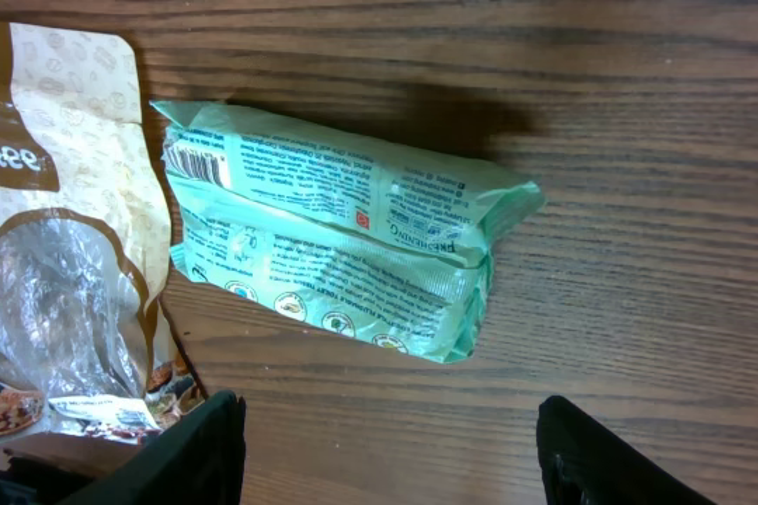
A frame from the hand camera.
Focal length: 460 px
Please tell me if, in the camera image, the end effector must shift up or down to be aimed at the snack pouch at [62, 205]. Answer: To be aimed dead at the snack pouch at [62, 205], I should move in my camera view up.
I need the approach-axis distance from the fingertips to the teal wipes packet. Answer: Moving straight along its axis, the tool tip reaches the level of the teal wipes packet after 5.9 centimeters.
wrist cam says up or down from the gripper axis for the teal wipes packet? Answer: To face the teal wipes packet head-on, the arm should shift in its camera frame up.
Is the barcode at [202, 166] found on the right side of the jaws from the camera's view? Answer: No.
Find the left/right offset of the teal wipes packet relative to the tips of the gripper. Answer: The lateral move that lines the hand up with the teal wipes packet is 1.8 centimeters left.
In its own camera frame, must the tool tip rise or drop to point straight at the barcode at [202, 166]? Answer: To aim directly at the barcode at [202, 166], the end effector must shift, in its own camera frame, up.
What's the sideways correction so the jaws line up with the snack pouch at [62, 205]? Answer: The arm's lateral step to align the jaws with the snack pouch at [62, 205] is 14.1 centimeters left.
